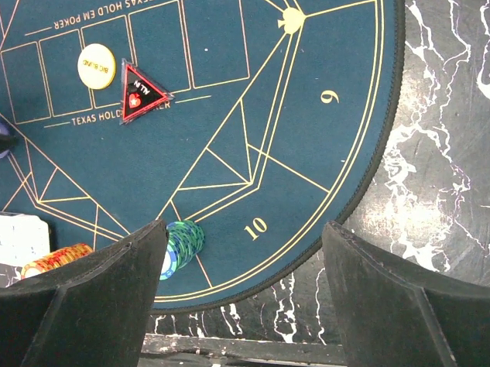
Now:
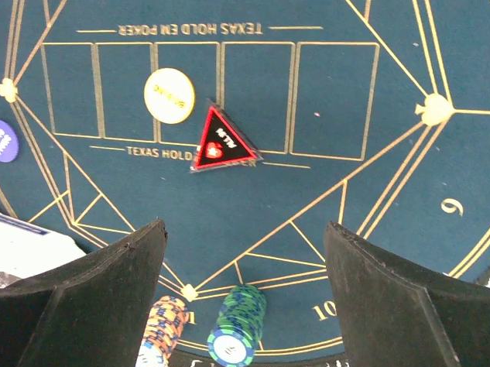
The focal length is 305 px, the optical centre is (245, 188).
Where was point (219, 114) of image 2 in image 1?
[134, 69]
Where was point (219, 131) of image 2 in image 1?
[136, 83]
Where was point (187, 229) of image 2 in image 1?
[128, 180]
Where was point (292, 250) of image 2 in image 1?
[214, 175]
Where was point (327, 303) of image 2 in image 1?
[254, 220]
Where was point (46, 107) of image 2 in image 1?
[8, 102]
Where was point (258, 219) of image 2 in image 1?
[181, 153]
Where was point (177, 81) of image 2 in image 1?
[100, 52]
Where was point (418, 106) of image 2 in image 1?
[279, 21]
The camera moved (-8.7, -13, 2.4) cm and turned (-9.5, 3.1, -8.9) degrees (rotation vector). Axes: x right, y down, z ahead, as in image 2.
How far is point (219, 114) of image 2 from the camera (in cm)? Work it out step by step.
Same point in image 1: (134, 69)
Lens distortion: small
Without the rotation = (134, 69) rotated by (9.5, -3.1, 8.9) degrees = (130, -17)
Shift in y = -17 - 114 = -131 px
Pixels from centre = -17 - 188 = -205 px
Depth = (focal length * move down - pixels from centre * move ahead) / shift = (305 * (-13) - (-205) * 2.4) / (-131) = (-3965 - (-492)) / (-131) = -3473 / (-131) = 26.5 cm
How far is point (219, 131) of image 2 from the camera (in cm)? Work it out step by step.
Same point in image 1: (136, 83)
Lens distortion: small
Without the rotation = (136, 83) rotated by (9.5, -3.1, 8.9) degrees = (131, 0)
Shift in y = 0 - 131 = -131 px
Pixels from centre = 0 - 188 = -188 px
Depth = (focal length * move down - pixels from centre * move ahead) / shift = (305 * (-13) - (-188) * 2.4) / (-131) = (-3965 - (-451.2)) / (-131) = -3513.8 / (-131) = 26.8 cm
